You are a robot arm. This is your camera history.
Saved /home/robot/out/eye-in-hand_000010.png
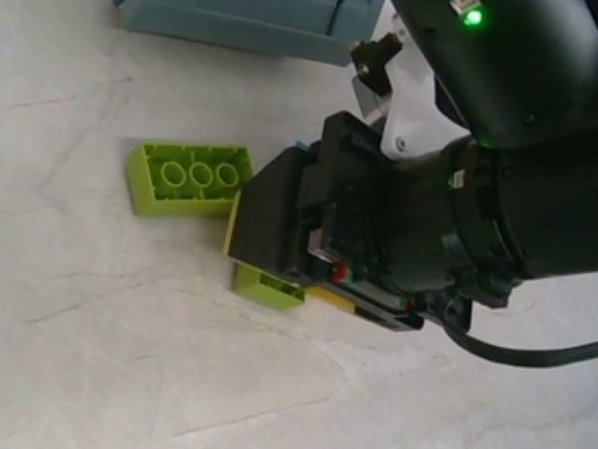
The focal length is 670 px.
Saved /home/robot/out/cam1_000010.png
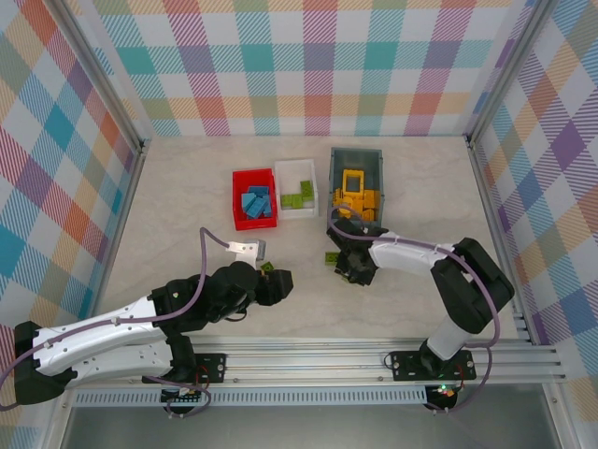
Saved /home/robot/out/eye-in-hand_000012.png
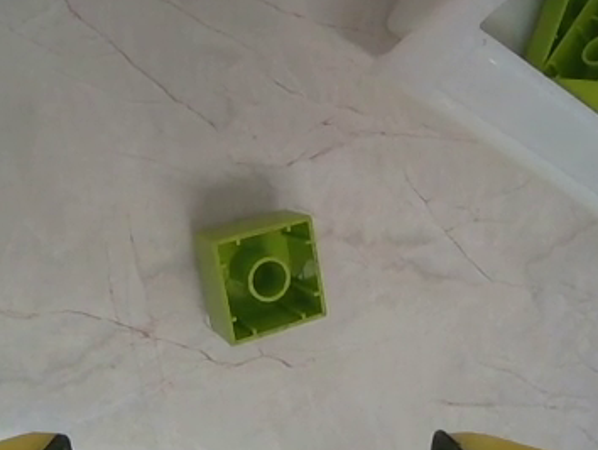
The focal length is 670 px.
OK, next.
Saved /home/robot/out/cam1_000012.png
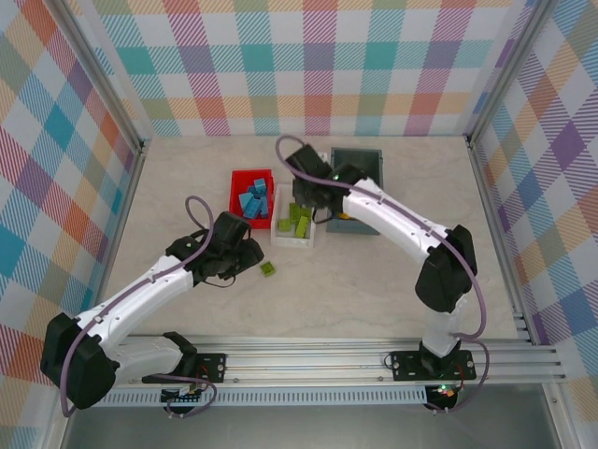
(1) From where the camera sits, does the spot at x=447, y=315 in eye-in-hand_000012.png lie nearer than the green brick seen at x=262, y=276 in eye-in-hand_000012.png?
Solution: No.
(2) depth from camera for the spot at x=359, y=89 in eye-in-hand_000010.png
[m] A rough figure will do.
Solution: The spot at x=359, y=89 in eye-in-hand_000010.png sits about 0.33 m away.
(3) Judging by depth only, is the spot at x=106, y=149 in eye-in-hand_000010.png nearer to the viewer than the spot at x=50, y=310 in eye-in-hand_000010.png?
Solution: No.
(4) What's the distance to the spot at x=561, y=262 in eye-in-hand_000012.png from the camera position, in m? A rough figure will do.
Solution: The spot at x=561, y=262 in eye-in-hand_000012.png sits about 0.27 m away.
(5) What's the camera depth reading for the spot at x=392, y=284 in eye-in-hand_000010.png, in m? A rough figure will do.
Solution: 0.28 m.
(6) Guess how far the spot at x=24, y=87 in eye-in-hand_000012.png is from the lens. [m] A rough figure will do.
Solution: 0.18 m, roughly.
